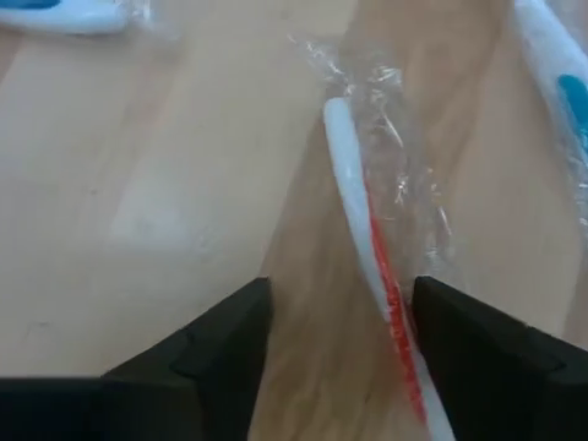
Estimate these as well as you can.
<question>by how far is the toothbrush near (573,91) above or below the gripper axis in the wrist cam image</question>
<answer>5.3cm up</answer>
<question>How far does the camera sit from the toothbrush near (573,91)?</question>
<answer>9.6cm</answer>
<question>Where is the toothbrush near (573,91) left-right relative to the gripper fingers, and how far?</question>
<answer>5.4cm to the right</answer>
